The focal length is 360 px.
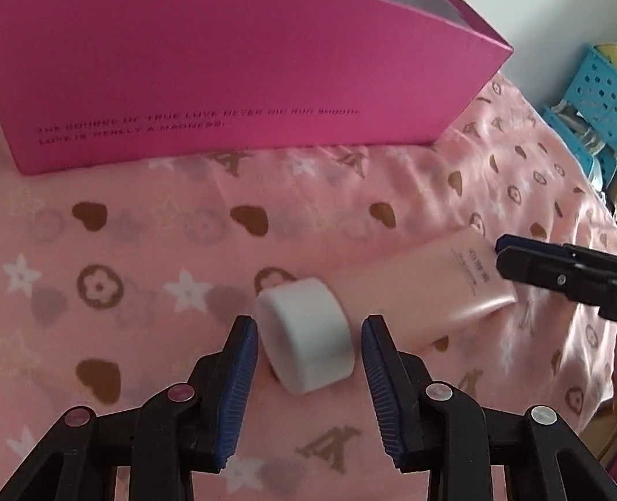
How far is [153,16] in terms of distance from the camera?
10.3cm

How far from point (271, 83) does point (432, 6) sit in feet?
0.594

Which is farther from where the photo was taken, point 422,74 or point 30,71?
point 422,74

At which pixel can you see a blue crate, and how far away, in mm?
(598, 105), 597 mm

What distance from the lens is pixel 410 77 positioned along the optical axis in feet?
0.607

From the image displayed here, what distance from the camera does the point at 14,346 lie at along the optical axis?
0.344ft

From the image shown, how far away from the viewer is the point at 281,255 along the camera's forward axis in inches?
6.77

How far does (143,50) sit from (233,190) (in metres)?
0.086

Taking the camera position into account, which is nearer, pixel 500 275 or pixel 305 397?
pixel 305 397

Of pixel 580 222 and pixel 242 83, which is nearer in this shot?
pixel 242 83

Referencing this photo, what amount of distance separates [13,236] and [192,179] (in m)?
0.099

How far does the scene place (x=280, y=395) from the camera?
0.451 ft

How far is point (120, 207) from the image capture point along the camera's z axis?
0.507 ft

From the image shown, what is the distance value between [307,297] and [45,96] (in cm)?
13.8

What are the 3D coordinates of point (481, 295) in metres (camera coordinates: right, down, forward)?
(0.090, 0.024, 0.169)

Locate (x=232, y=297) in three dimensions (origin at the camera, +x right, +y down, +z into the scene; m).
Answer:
(-0.033, 0.021, 0.153)

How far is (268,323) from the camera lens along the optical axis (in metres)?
0.125

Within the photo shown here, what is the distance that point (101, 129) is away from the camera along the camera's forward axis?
141mm

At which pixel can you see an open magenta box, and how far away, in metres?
[223,82], 0.148 metres

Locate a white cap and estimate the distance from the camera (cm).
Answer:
(304, 342), 11.7 cm

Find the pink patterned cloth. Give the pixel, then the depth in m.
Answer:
(21, 290), 0.117 m
